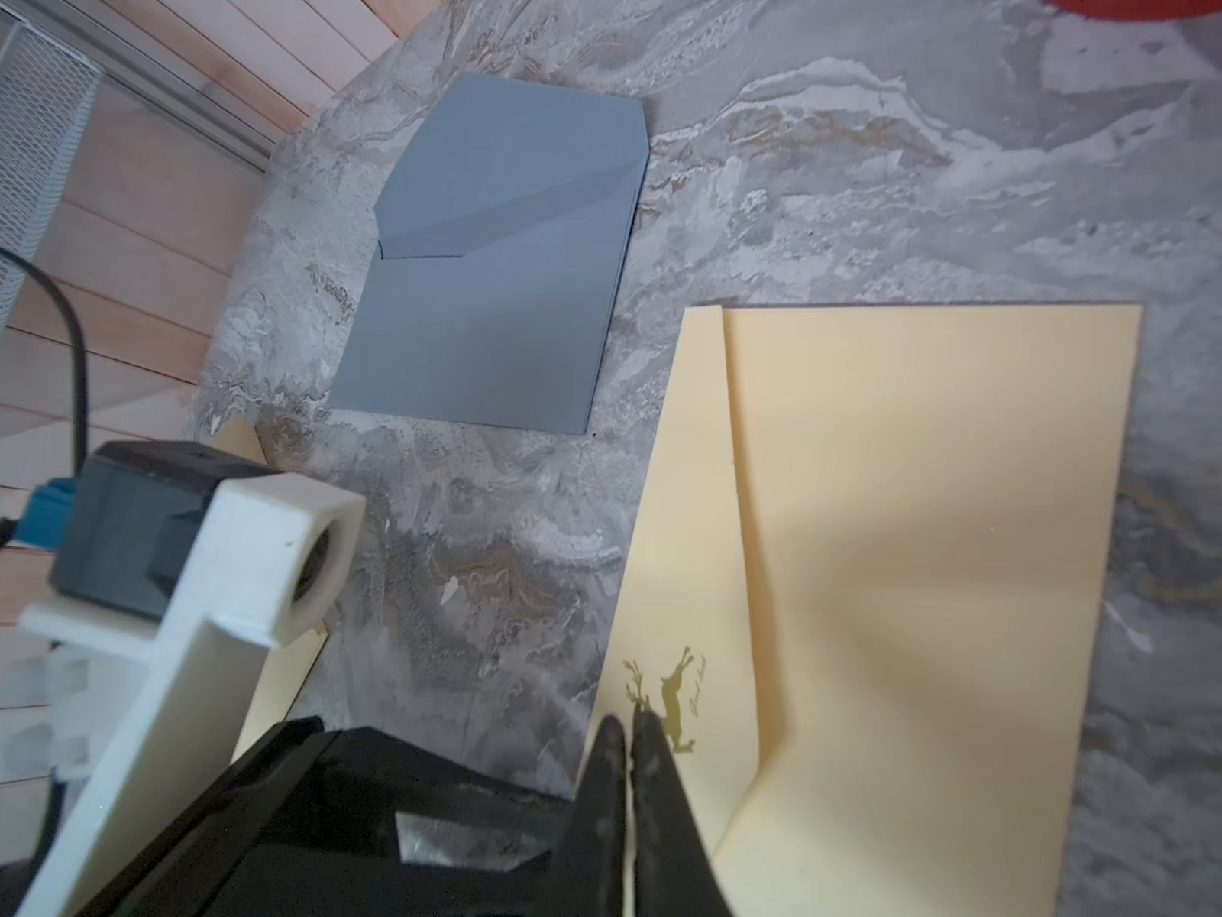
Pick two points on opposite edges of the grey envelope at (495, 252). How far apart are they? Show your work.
Real size ≈ 16.9 cm
Endpoints: (456, 423), (534, 83)
Size in the image = sqrt((534 - 456)^2 + (423 - 83)^2) = 349 px
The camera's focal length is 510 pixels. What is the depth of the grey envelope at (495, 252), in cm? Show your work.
Distance = focal length * real size / size in the image = 510 * 16.9 / 349 = 24.7 cm
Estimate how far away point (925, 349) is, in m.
0.133
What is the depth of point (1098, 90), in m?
0.125
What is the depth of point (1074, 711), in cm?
10.1
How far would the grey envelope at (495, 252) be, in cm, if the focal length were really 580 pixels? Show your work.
Distance = focal length * real size / size in the image = 580 * 16.9 / 349 = 28.1 cm
